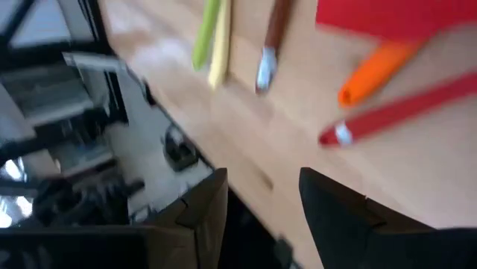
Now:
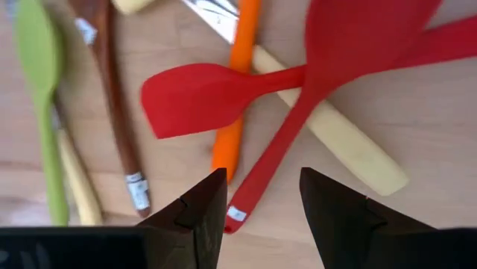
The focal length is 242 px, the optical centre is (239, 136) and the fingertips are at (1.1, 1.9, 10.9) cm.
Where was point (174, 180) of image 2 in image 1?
[300, 73]
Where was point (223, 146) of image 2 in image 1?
[370, 69]
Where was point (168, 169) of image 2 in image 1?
[301, 59]
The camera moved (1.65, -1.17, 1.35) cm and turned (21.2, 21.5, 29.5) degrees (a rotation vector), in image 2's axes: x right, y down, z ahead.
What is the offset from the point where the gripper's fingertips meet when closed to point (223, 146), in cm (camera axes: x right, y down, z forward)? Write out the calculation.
Same point in image 1: (370, 69)
Lens distortion: small
With the camera's turn undone = (370, 69) rotated by (-21.2, -21.5, -29.5) degrees = (247, 133)
Parallax in x = 247 - 223 = 24 px
Pixels from centre = 247 - 239 = 8 px
Depth = (focal length * move right - pixels from centre * move ahead) / parallax = (242 * 1.65 - 8 * 1.35) / 24 = (399.3 - 10.8) / 24 = 388.5 / 24 = 16.2 cm
Right of the camera = (x - centre x) * depth / focal length = (223 - 239) * 16.2 / 242 = -1.1 cm
Down from the camera = (y - centre y) * depth / focal length = (146 - 136) * 16.2 / 242 = 0.7 cm
Offset = (right, down, depth) - fingertips = (-1.1, 0.7, 16.2) - (1.1, 1.9, 10.9) = (-2.2, -1.2, 5.3) cm
Is that point where the fingertips would close? no
